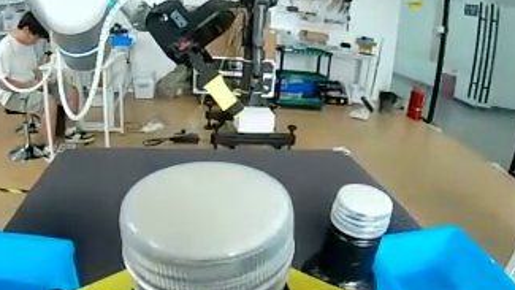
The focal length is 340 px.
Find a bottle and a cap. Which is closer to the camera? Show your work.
Bottle: at (362, 209), depth ~ 19.2 cm
Cap: at (206, 225), depth ~ 7.7 cm
Depths: 7.7 < 19.2
Answer: cap
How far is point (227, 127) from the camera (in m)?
2.897
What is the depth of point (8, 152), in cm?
233.9
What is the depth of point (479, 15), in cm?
281.5
